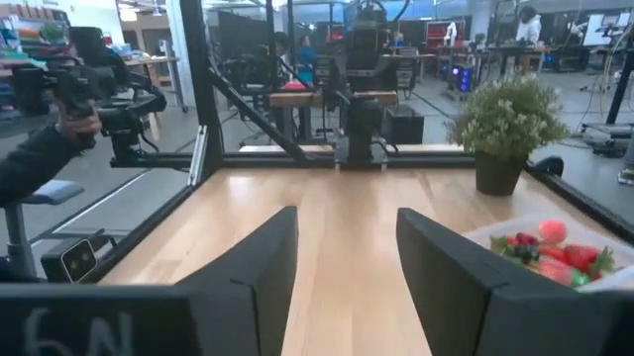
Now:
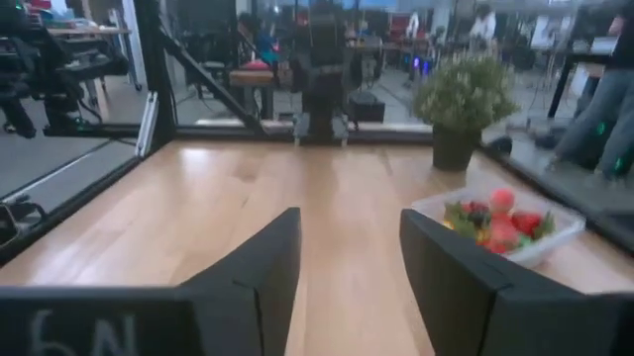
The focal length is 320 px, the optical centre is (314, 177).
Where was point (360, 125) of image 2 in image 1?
[399, 148]
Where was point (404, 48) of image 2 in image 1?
[442, 57]
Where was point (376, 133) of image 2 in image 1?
[416, 156]
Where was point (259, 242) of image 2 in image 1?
on the gripper
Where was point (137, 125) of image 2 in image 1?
[189, 155]
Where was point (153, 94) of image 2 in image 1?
[203, 127]
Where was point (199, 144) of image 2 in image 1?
[245, 172]
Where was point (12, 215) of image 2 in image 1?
[92, 247]
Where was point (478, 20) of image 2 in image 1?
[521, 24]
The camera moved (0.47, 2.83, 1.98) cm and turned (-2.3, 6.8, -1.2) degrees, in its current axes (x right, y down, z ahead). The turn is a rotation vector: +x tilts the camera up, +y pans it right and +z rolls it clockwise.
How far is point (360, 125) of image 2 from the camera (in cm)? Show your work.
Same point in image 1: (399, 148)
Lens distortion: small
Corrected for the turn = (399, 148) rotated by (2.3, -6.8, 1.2) degrees = (360, 137)
Shift in y = 137 - 125 = 12 px
Pixels from centre = 137 - 177 = -40 px
Depth = (focal length · move down - pixels from centre · move ahead) / shift = (320 · 2.83 - (-40) · 1.98) / 12 = (905.6 - (-79.2)) / 12 = 984.8 / 12 = 82.1 cm
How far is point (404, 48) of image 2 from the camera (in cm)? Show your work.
Same point in image 1: (442, 57)
Lens distortion: small
Corrected for the turn = (442, 57) rotated by (2.3, -6.8, 1.2) degrees = (404, 49)
Shift in y = 49 - 48 = 1 px, too small to triangulate
Depth ≈ 450.6 cm
